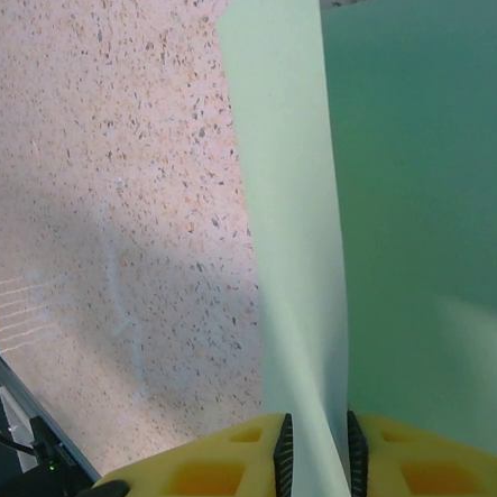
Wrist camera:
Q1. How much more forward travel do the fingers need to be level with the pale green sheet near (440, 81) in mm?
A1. 43

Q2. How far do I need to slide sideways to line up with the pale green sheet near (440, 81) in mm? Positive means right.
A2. 28

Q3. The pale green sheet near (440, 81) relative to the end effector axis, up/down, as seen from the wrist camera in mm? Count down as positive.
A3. -67

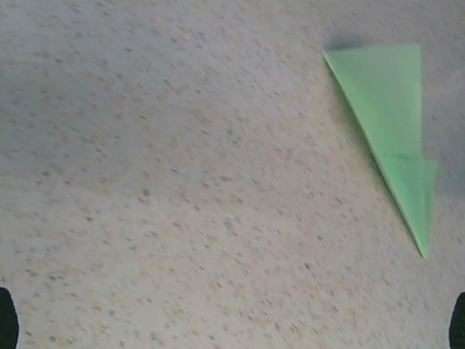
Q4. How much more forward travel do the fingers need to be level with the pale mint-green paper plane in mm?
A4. 331

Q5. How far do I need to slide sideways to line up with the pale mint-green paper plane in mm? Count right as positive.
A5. 131

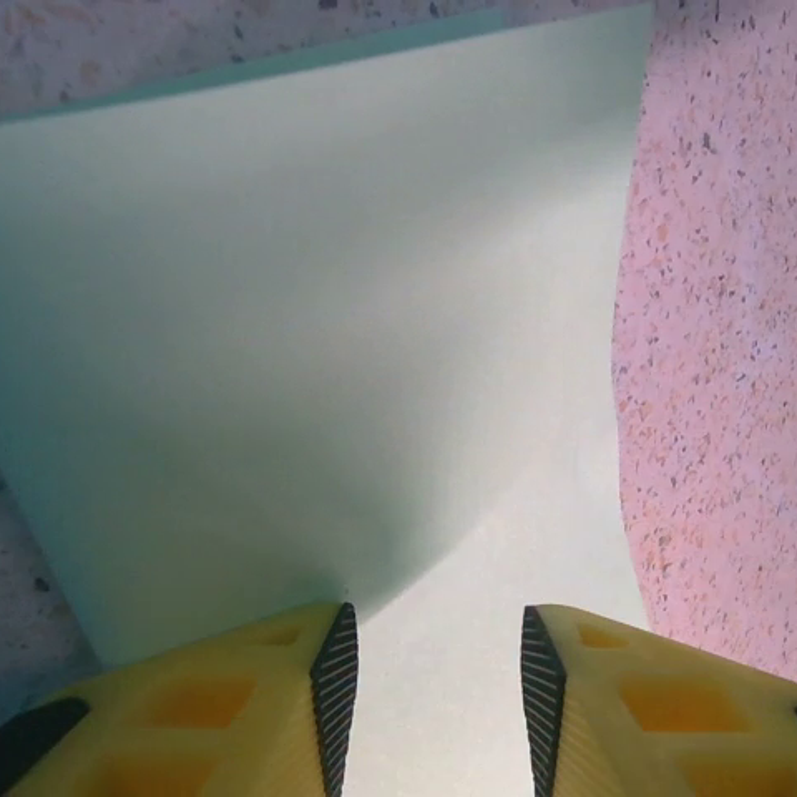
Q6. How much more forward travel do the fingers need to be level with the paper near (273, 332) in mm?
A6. 9

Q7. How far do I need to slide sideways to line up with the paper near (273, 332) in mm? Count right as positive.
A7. -21

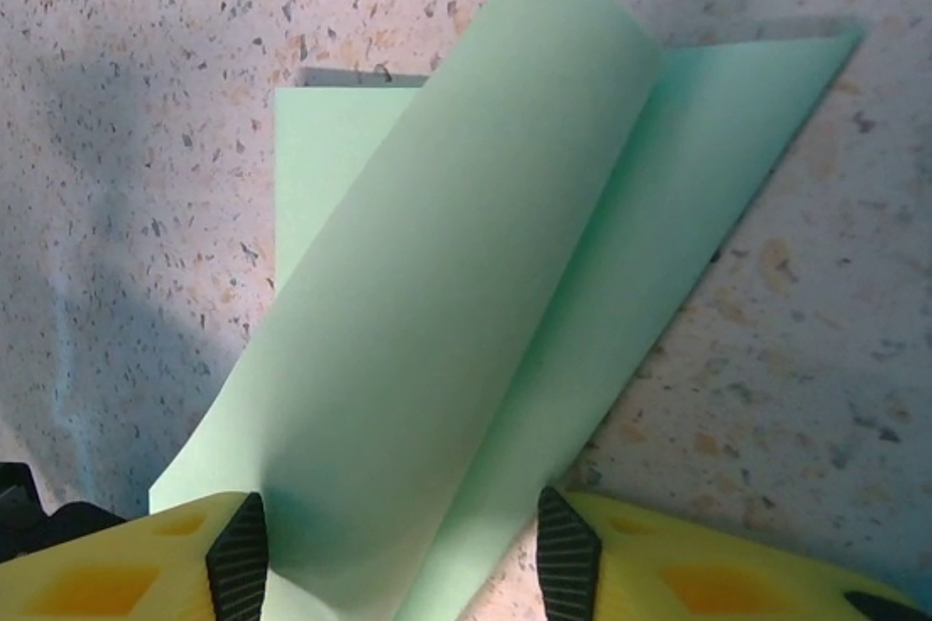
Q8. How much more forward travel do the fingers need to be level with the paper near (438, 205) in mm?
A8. 14

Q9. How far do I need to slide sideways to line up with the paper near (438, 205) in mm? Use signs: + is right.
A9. 4

